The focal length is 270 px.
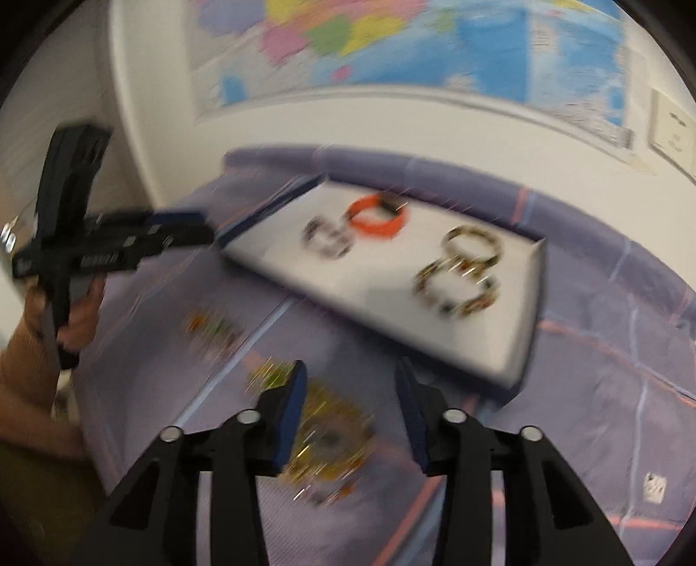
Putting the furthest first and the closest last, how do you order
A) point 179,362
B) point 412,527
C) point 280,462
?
point 179,362, point 412,527, point 280,462

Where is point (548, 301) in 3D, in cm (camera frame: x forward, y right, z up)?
(19.8, 18.4, 0.0)

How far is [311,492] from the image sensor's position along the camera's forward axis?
0.407 feet

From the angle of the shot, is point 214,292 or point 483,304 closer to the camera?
point 483,304

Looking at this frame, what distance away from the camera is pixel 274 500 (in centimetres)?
12.1

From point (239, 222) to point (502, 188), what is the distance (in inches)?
12.88

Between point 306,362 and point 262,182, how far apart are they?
364 millimetres

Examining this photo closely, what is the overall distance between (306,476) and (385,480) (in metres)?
0.046

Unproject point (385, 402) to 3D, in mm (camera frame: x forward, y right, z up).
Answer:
(161, 23, -64)

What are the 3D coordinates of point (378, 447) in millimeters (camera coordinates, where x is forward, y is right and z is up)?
(141, 17, -87)

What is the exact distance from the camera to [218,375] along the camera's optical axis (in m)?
0.182

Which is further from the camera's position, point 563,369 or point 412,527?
point 563,369

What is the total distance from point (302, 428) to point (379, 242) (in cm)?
19.2

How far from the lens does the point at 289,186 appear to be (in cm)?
38.5

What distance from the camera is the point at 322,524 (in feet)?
0.361

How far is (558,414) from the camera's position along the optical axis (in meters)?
0.131

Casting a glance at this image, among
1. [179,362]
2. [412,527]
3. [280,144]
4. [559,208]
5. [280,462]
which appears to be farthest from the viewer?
[280,144]

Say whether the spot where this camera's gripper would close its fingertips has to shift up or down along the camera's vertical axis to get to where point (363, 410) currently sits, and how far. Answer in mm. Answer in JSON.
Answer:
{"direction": "down", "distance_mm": 32}

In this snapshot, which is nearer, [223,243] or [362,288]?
[362,288]

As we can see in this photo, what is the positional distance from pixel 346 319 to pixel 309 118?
16.04 inches

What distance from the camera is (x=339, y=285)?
9.18 inches

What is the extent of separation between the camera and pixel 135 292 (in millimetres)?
260

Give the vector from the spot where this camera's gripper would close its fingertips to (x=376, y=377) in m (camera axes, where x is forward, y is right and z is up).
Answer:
(0.044, 0.017, -0.015)

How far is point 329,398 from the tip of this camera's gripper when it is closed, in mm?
47

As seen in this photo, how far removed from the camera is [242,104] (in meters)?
0.441

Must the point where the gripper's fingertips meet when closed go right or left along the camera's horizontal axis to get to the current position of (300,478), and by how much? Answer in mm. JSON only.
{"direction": "left", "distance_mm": 30}

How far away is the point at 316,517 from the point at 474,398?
0.123 metres
